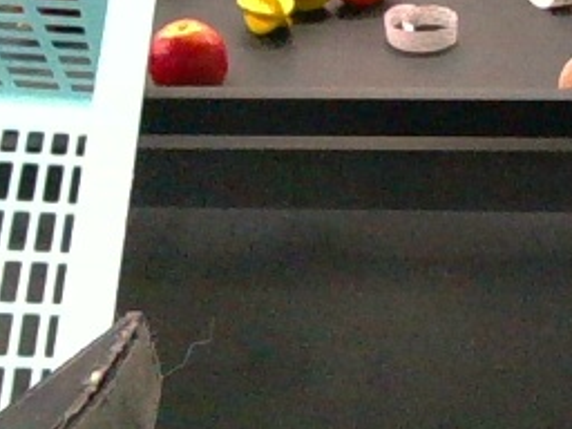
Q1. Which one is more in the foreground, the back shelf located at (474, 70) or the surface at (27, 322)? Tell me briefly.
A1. The surface at (27, 322) is in front.

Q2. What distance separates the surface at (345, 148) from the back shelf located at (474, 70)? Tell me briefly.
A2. I get 31 cm.

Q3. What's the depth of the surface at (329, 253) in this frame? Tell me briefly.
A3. The surface at (329, 253) sits about 81 cm away.

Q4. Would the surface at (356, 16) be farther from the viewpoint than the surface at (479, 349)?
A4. yes

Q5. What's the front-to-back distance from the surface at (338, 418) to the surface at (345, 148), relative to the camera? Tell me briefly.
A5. Estimated 17 cm.

